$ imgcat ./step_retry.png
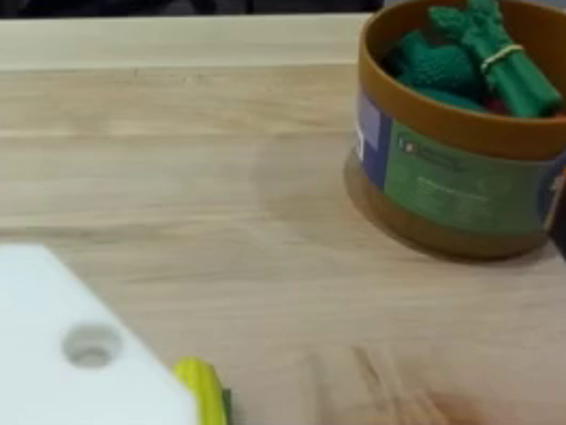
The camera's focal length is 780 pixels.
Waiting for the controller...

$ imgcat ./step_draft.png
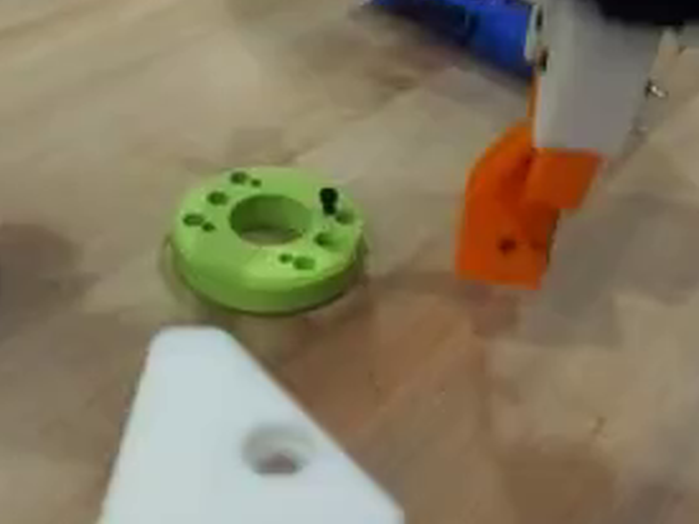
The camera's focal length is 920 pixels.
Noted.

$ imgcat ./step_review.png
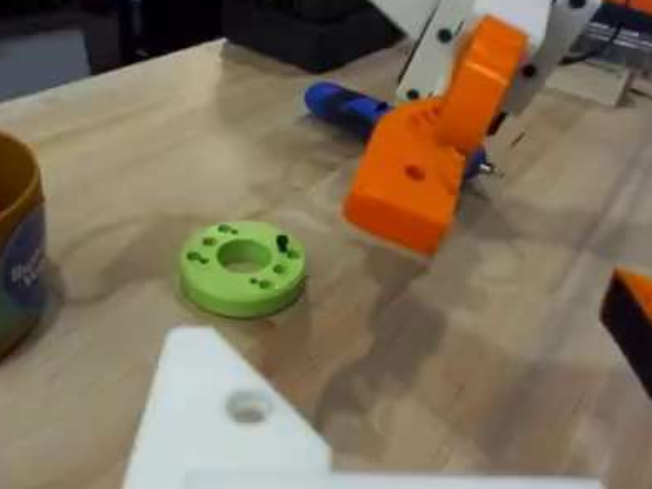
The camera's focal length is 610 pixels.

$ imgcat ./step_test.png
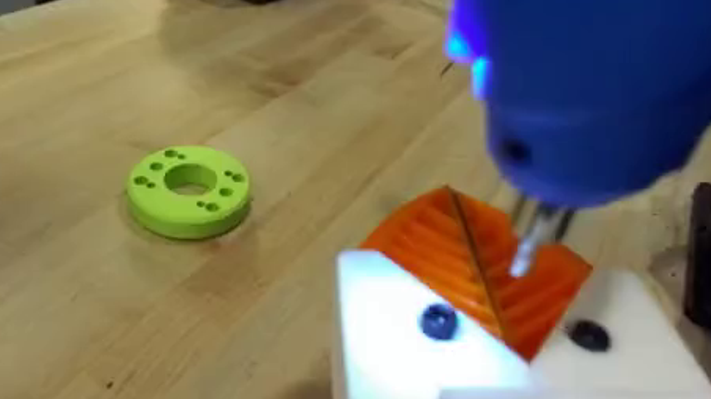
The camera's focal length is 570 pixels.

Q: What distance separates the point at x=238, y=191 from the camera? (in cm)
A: 40.8 cm
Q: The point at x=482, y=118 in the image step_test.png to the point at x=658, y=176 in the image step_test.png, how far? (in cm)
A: 51.1 cm
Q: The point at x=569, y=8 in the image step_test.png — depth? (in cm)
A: 9.2 cm
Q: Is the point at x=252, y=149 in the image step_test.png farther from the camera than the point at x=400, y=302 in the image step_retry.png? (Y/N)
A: Y
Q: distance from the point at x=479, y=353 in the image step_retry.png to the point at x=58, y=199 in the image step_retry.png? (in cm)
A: 24.9 cm
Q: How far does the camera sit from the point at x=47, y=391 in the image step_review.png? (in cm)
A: 34.1 cm
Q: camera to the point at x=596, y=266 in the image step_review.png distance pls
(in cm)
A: 50.0 cm
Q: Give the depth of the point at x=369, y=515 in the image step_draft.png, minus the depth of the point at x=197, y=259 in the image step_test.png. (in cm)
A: -27.6 cm
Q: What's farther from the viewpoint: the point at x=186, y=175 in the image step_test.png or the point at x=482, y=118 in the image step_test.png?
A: the point at x=482, y=118 in the image step_test.png
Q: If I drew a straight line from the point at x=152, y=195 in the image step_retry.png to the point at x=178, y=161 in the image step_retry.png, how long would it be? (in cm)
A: 3.8 cm
